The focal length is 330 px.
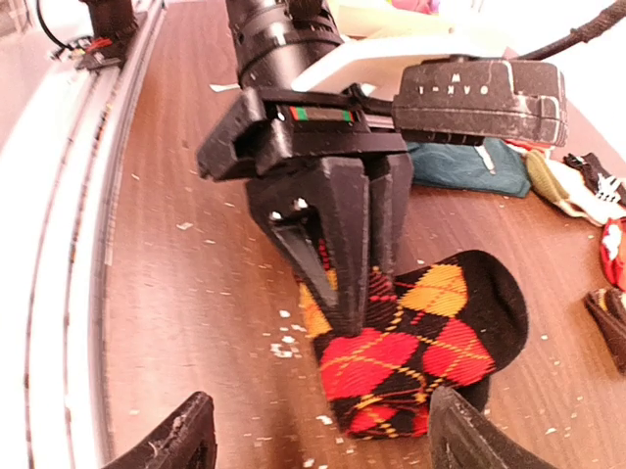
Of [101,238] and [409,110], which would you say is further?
[101,238]

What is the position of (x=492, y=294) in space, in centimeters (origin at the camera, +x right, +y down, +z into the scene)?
(10.1, 3.4, 16.7)

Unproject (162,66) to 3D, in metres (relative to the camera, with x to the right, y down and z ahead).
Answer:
(-0.173, -0.191, 0.320)

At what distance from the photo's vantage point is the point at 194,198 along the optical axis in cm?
21.7

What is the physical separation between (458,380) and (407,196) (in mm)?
97

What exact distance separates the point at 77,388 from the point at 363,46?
20.7 centimetres

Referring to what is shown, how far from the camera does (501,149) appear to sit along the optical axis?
285mm

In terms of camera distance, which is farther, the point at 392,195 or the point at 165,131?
the point at 165,131

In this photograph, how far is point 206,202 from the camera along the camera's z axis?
8.54 inches

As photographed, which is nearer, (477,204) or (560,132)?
(560,132)

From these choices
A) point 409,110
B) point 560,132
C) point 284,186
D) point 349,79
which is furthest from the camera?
point 284,186

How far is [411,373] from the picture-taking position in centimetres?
12.8

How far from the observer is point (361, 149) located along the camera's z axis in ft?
0.42

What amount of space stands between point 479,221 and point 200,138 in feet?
0.77

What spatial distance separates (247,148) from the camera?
0.397 feet

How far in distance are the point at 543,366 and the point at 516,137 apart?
18.6 cm

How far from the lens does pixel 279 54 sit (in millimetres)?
132

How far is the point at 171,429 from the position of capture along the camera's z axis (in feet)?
0.23

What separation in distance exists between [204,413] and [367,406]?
6.5cm

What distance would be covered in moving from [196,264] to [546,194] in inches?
11.72

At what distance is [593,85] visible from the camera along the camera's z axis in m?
0.42

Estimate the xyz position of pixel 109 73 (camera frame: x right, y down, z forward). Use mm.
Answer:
(-234, -183, 301)

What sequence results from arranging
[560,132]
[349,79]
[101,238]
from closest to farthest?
[560,132]
[349,79]
[101,238]
